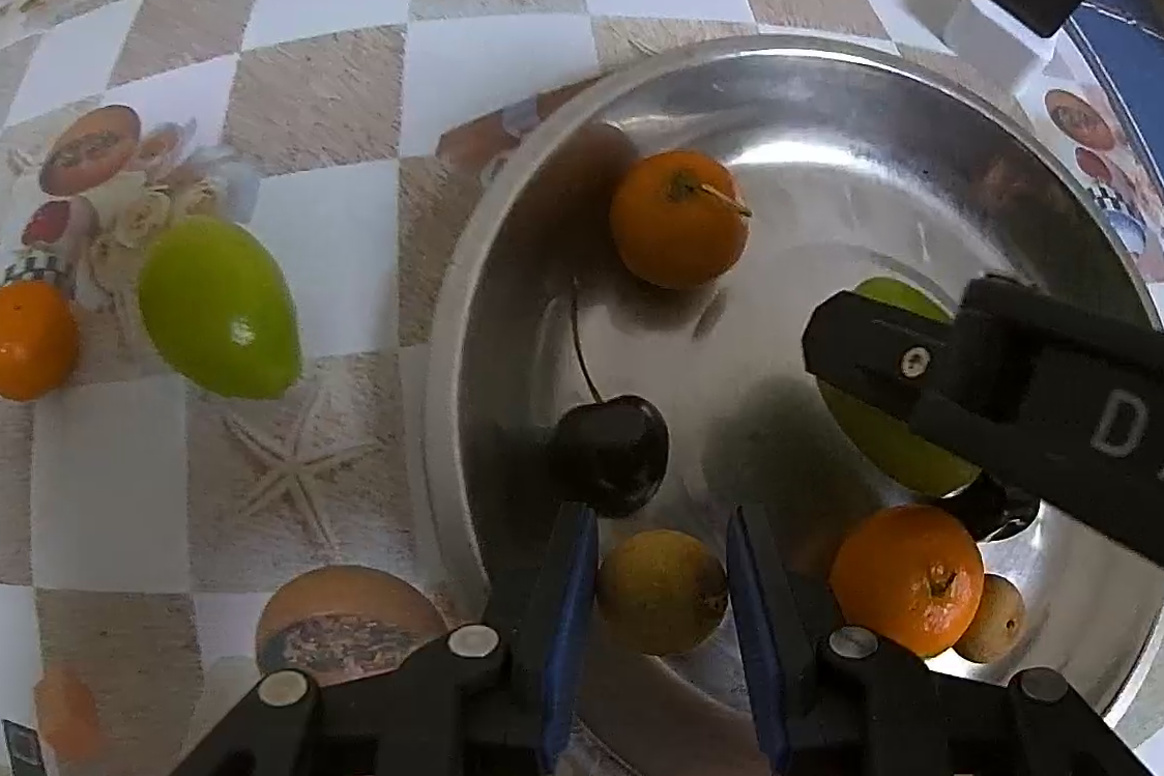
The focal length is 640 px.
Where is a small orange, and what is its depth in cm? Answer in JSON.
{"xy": [680, 216], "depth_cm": 15.4}
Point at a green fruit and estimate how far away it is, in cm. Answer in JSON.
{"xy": [220, 318], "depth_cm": 12.3}
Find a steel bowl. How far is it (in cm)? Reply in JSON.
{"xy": [864, 164], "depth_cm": 20.6}
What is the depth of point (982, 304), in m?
0.061
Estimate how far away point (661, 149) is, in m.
0.180
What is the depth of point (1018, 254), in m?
0.206
